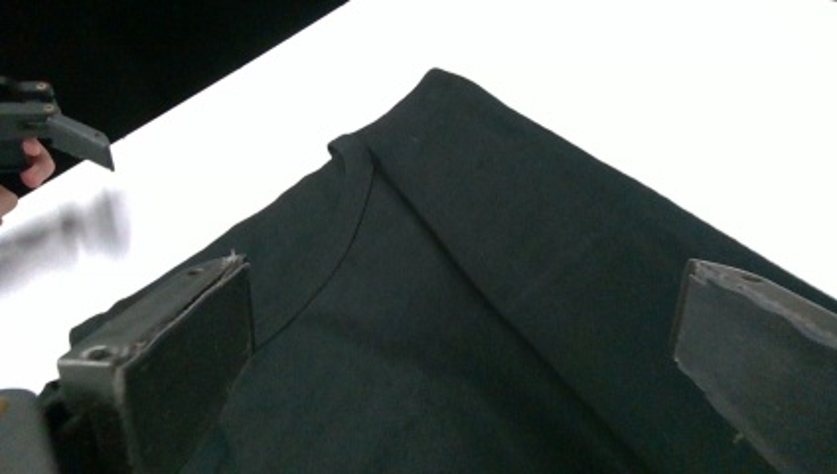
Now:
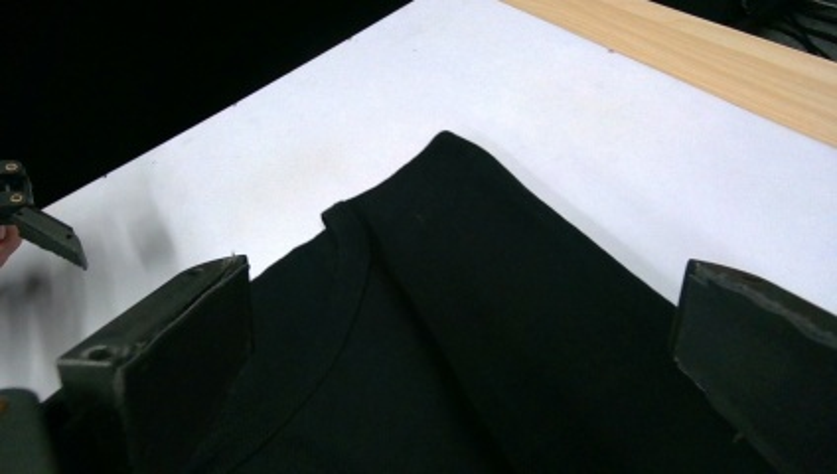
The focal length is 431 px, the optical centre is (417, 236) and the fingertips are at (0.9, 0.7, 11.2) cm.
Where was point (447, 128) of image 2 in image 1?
[436, 66]
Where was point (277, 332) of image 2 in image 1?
[292, 242]
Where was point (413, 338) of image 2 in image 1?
[414, 229]
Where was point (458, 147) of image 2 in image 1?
[448, 79]
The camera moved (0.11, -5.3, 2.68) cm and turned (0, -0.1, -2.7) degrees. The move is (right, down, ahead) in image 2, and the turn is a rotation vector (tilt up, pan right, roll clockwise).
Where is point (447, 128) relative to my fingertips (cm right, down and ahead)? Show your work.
In image 1: (436, 66)
Lens distortion: small
Without the rotation = (436, 66) rotated by (0, 0.1, 2.7) degrees = (445, 67)
Parallax in y = 67 - 128 = -61 px
Pixels from centre = 67 - 236 = -169 px
Depth = (focal length * move down - pixels from centre * move ahead) / parallax = (431 * (-5.3) - (-169) * 2.68) / (-61) = (-2284.3 - (-452.92)) / (-61) = -1831.38 / (-61) = 30.0 cm
Right of the camera = (x - centre x) * depth / focal length = (447 - 417) * 30.0 / 431 = 2.1 cm
Down from the camera = (y - centre y) * depth / focal length = (128 - 236) * 30.0 / 431 = -7.5 cm
Offset = (right, down, depth) - fingertips = (2.1, -7.5, 30.0) - (0.9, 0.7, 11.2) = (1.2, -8.2, 18.8) cm
Would the fingertips close on that exact spot? no
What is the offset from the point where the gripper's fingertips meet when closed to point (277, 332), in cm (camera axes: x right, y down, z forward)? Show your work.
In image 1: (292, 242)
Lens distortion: small
Without the rotation = (292, 242) rotated by (0, 0.1, 2.7) degrees = (293, 236)
Parallax in y = 236 - 332 = -96 px
Pixels from centre = 236 - 236 = 0 px
Depth = (focal length * move down - pixels from centre * move ahead) / parallax = (431 * (-5.3) - 0 * 2.68) / (-96) = (-2284.3 - 0) / (-96) = -2284.3 / (-96) = 23.8 cm
Right of the camera = (x - centre x) * depth / focal length = (277 - 417) * 23.8 / 431 = -7.7 cm
Down from the camera = (y - centre y) * depth / focal length = (332 - 236) * 23.8 / 431 = 5.3 cm
Offset = (right, down, depth) - fingertips = (-7.7, 5.3, 23.8) - (0.9, 0.7, 11.2) = (-8.6, 4.6, 12.6) cm
Would the fingertips close on that exact spot? no
